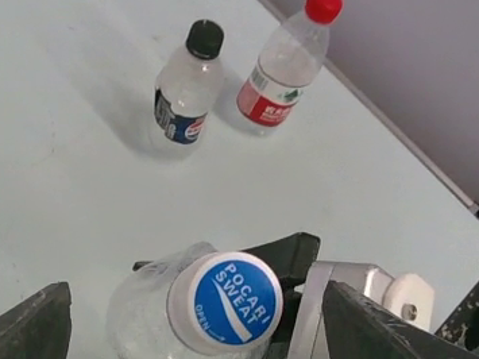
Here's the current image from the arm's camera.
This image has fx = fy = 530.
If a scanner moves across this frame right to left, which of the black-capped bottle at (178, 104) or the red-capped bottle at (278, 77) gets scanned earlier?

the red-capped bottle

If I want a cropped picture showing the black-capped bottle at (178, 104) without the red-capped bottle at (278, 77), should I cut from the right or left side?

right

